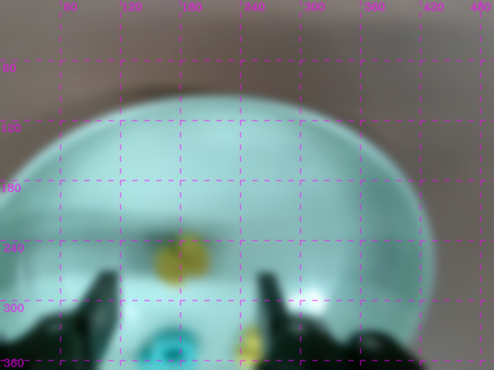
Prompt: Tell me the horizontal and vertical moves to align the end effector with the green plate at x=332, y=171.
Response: 6.1 cm to the right; 5.1 cm up.

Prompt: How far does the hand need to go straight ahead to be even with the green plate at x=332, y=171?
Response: 0.8 cm.

